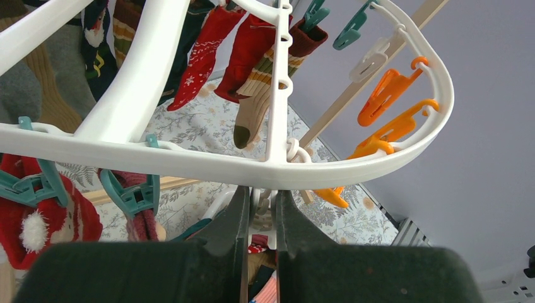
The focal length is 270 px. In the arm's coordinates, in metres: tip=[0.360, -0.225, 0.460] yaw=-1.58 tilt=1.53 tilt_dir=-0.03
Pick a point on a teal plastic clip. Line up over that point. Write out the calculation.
Teal plastic clip: pixel (17, 190)
Going straight down, the gripper lands at: (264, 188)
Offset right in the picture ≈ -0.115 m
Offset up in the picture ≈ -0.011 m
Picture right, in the arm's axes = (cos(yaw), sin(yaw)) = (cos(-1.58), sin(-1.58)) = (-0.009, -1.000)
Picture up, in the arm's axes = (-sin(yaw), cos(yaw)) = (1.000, -0.009)
Move = offset right * picture right + offset up * picture up = -0.115 * (-0.009, -1.000) + (-0.011) * (1.000, -0.009) = (-0.010, 0.115) m
Target = tip + move = (0.360, -0.225) + (-0.010, 0.115) = (0.350, -0.110) m
Length of the move = sqrt((-0.010)^2 + 0.115^2) = 0.115 m
Already lined up (within 0.02 m)? 0.115 >= 0.02, so no
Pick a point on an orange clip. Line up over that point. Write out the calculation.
Orange clip: pixel (402, 82)
Going straight down, the gripper lands at: (264, 188)
Offset right in the picture ≈ 0.111 m
Offset up in the picture ≈ 0.112 m
Picture right, in the arm's axes = (cos(yaw), sin(yaw)) = (cos(-1.58), sin(-1.58)) = (-0.009, -1.000)
Picture up, in the arm's axes = (-sin(yaw), cos(yaw)) = (1.000, -0.009)
Move = offset right * picture right + offset up * picture up = 0.111 * (-0.009, -1.000) + 0.112 * (1.000, -0.009) = (0.111, -0.112) m
Target = tip + move = (0.360, -0.225) + (0.111, -0.112) = (0.471, -0.337) m
Length of the move = sqrt(0.111^2 + (-0.112)^2) = 0.158 m
Already lined up (within 0.02 m)? 0.158 >= 0.02, so no
